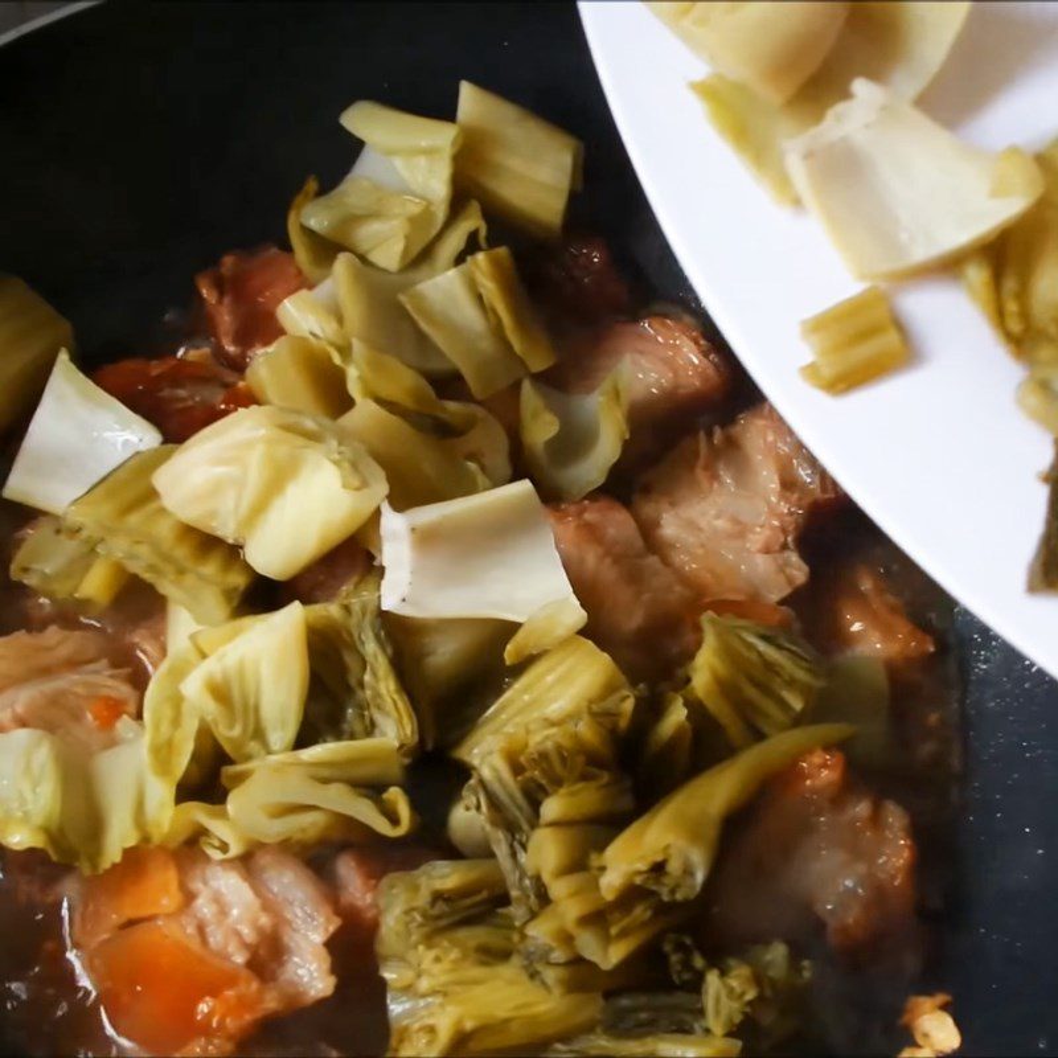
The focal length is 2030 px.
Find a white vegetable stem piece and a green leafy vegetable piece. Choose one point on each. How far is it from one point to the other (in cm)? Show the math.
White vegetable stem piece: pixel (905, 184), depth ≈ 37.4 cm
Green leafy vegetable piece: pixel (700, 819), depth ≈ 38.4 cm
Difference across the image ≈ 12.4 cm
Depth difference = 38.4 − 37.4 = 1.0 cm
Total distance = √(difference across the image² + depth difference²) = √(12.4² + 1.0²) = 12.4 cm
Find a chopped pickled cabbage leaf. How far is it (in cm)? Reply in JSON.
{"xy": [548, 759], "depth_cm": 39.1}
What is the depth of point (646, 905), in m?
0.384
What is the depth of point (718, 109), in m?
0.387
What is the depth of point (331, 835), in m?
0.416
